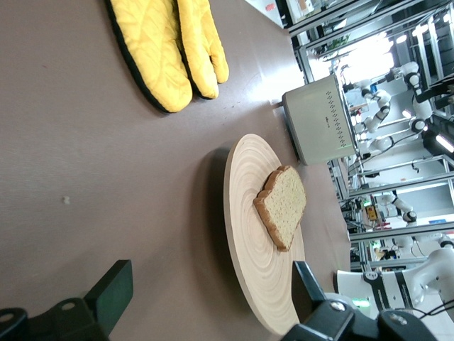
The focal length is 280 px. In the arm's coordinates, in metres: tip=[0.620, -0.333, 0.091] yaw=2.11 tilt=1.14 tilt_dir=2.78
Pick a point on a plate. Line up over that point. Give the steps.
Plate: at (258, 283)
Where the gripper would land: (107, 289)
Offset right in the picture ≈ 0.229 m
Offset up in the picture ≈ 0.027 m
Picture right, in the arm's axes = (cos(yaw), sin(yaw)) = (cos(2.11), sin(2.11)) = (-0.513, 0.858)
Picture up, in the arm's axes = (-sin(yaw), cos(yaw)) = (-0.858, -0.513)
Move = offset right × picture right + offset up × picture up = 0.229 × (-0.513, 0.858) + 0.027 × (-0.858, -0.513) = (-0.141, 0.183) m
Target = tip + move = (0.620, -0.333) + (-0.141, 0.183) = (0.479, -0.150) m
Distance to move = √((-0.141)² + 0.183²) = 0.231 m
Already lined up (within 0.02 m)? 0.231 ≥ 0.02, so no
